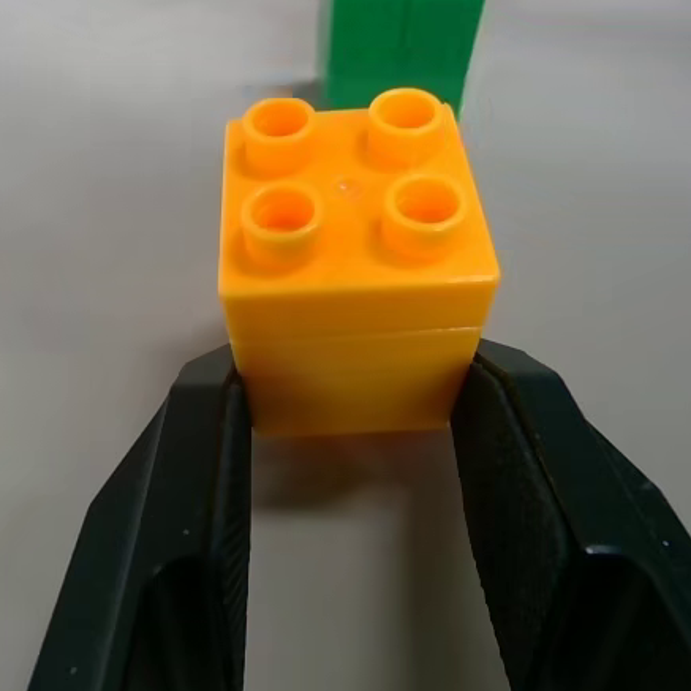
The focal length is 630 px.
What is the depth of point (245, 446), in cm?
8.7
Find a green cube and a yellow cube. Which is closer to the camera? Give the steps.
Green cube: at (402, 18), depth ≈ 12.7 cm
Yellow cube: at (356, 263), depth ≈ 7.6 cm
Depths: 7.6 < 12.7
Closer: yellow cube
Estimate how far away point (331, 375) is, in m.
0.09
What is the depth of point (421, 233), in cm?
7.2
